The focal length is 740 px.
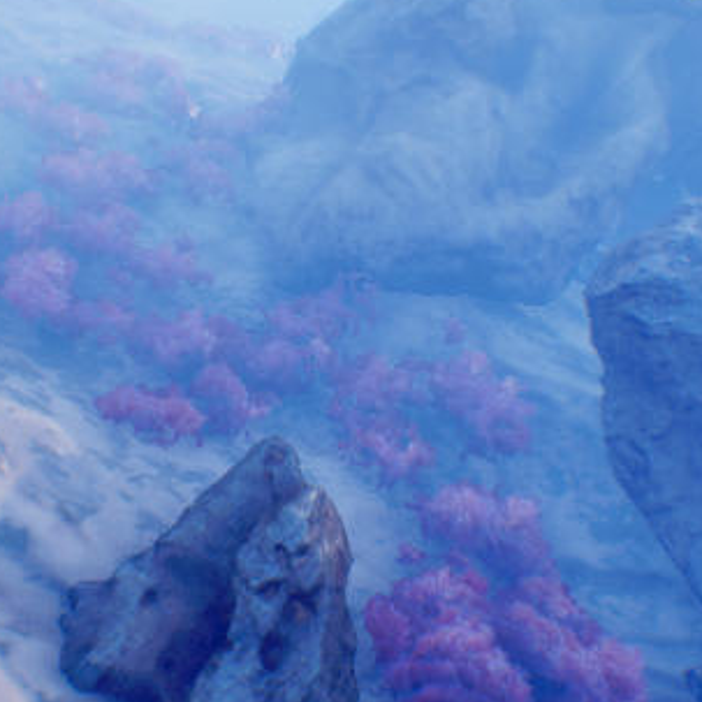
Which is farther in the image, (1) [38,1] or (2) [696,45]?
(1) [38,1]

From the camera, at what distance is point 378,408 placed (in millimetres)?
11730

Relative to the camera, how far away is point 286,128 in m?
17.0

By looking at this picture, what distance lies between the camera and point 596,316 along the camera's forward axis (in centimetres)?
1025

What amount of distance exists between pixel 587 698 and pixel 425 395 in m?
5.45

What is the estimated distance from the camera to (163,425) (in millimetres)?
10268

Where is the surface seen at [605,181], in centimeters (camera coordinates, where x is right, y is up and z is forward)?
(472, 322, 1407)

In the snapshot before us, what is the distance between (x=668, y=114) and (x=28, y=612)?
49.9 ft

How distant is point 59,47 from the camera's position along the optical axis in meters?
18.7

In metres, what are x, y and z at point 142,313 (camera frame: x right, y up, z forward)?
(-3.66, 0.68, 12.62)

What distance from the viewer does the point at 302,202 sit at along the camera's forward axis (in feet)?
48.5

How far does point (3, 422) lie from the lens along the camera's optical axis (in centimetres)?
755

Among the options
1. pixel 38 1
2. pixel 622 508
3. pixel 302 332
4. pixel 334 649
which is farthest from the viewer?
pixel 38 1

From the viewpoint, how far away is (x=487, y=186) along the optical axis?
14286mm

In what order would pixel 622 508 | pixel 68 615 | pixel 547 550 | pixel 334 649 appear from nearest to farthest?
pixel 334 649
pixel 68 615
pixel 547 550
pixel 622 508

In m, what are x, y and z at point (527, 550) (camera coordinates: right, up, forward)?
(2.22, -2.52, 9.96)

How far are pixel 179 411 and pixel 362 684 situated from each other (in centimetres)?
453

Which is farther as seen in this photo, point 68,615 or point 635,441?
point 635,441

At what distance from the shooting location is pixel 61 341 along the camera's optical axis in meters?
11.0

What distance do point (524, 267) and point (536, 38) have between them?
16.6 ft

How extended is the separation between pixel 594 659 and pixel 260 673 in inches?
167

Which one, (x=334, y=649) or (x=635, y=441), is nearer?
(x=334, y=649)

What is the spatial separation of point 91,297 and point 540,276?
8335mm
